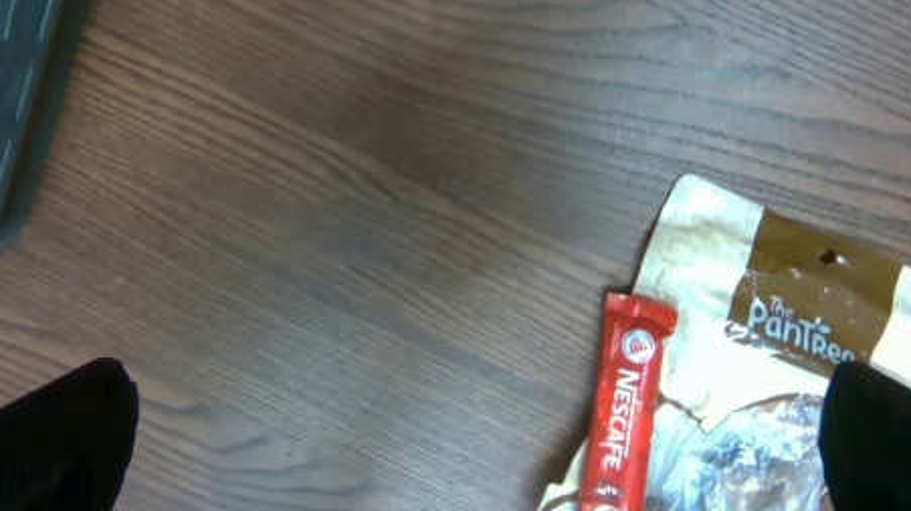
Q1. Should the hand be moved left or right to match up with the red Nescafe stick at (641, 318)?
a) right b) left
A1. a

Q2. How far ahead, along the approach direction, is the red Nescafe stick from the gripper fingers?
a) 174mm b) 661mm c) 90mm d) 339mm
A2. a

